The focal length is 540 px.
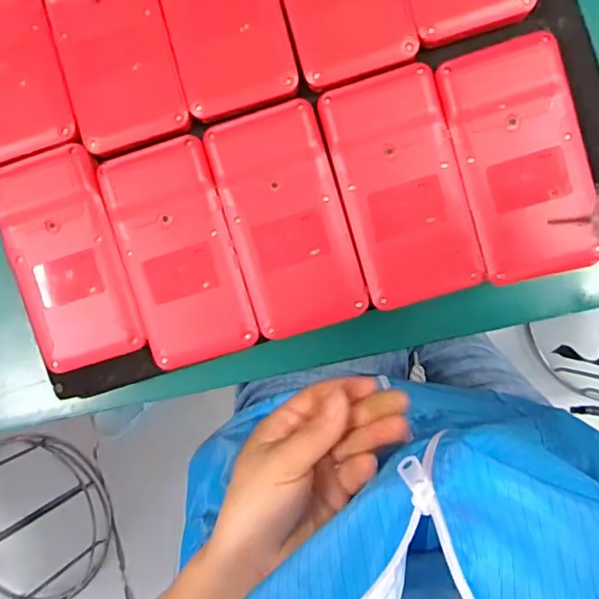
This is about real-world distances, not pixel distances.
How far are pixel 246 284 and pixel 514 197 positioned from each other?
0.488 feet

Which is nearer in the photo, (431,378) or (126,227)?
(126,227)

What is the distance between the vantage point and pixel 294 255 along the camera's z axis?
0.294 meters

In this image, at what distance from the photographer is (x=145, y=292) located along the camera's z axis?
1.000ft

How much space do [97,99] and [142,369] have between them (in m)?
0.156

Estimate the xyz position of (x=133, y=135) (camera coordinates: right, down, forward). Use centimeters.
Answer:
(-9.3, -9.2, 30.2)

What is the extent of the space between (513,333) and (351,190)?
911mm

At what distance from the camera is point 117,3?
0.297 m

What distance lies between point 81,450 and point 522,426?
1.019 meters

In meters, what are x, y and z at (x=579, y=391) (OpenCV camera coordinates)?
(0.554, 0.183, 1.073)

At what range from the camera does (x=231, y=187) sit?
0.967 feet

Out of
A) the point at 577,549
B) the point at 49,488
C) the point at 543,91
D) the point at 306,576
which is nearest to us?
the point at 577,549

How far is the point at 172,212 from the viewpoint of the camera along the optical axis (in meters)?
0.298

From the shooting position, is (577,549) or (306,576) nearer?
(577,549)

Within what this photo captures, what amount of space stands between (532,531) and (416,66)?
8.88 inches

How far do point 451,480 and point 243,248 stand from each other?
0.156m

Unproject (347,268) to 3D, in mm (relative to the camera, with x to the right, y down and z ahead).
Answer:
(26, -17, 295)

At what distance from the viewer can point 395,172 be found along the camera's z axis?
0.943ft

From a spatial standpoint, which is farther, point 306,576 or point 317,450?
point 317,450

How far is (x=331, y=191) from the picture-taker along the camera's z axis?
0.957ft

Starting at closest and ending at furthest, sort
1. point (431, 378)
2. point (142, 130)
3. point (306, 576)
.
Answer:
point (306, 576), point (142, 130), point (431, 378)

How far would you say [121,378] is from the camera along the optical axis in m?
0.327

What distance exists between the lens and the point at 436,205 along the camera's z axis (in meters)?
0.287
